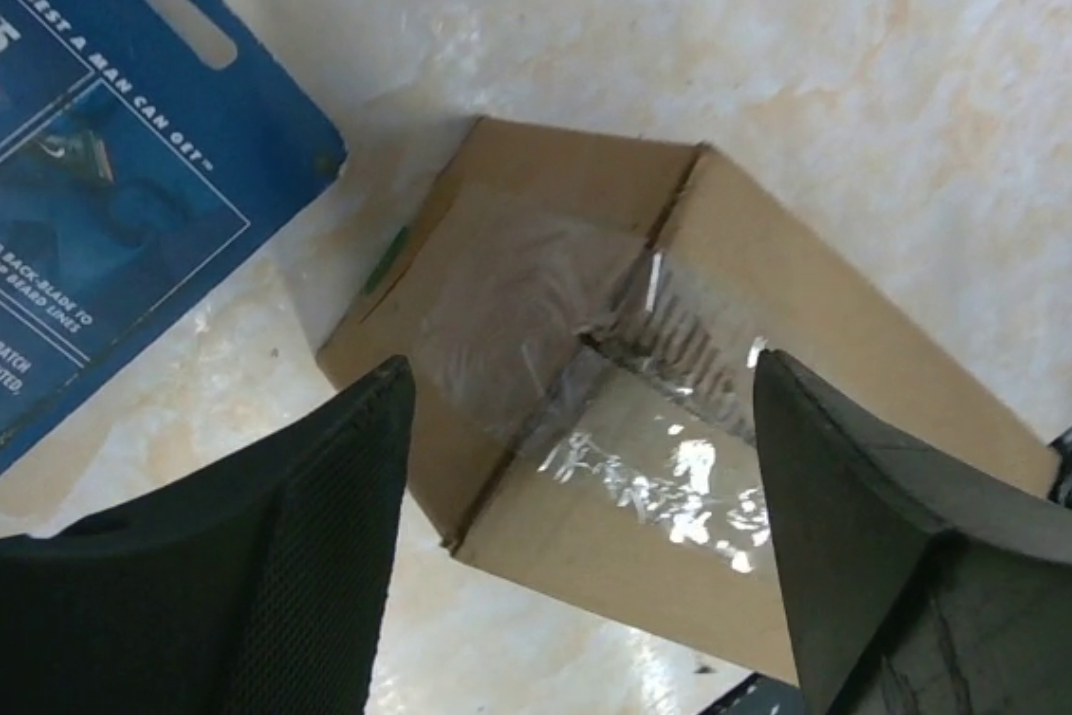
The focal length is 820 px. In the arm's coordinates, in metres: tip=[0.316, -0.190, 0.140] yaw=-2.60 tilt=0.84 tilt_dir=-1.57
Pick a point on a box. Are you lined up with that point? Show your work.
Box: at (589, 285)
Going straight down, the gripper lands at: (565, 359)
Offset right in the image ~ 0.008 m
Offset up in the image ~ 0.013 m
Image right, in the arm's axes = (cos(yaw), sin(yaw)) = (cos(-2.60), sin(-2.60)) = (-0.857, -0.516)
Image up, in the arm's axes = (-sin(yaw), cos(yaw)) = (0.516, -0.857)
Move = offset right * image right + offset up * image up = 0.008 * (-0.857, -0.516) + 0.013 * (0.516, -0.857) = (0.000, -0.015) m
Target = tip + move = (0.316, -0.190) + (0.000, -0.015) = (0.316, -0.205) m
Distance to move = sqrt(0.000**2 + (-0.015)**2) = 0.015 m
Lined up (within 0.02 m)? 0.015 < 0.02, so yes
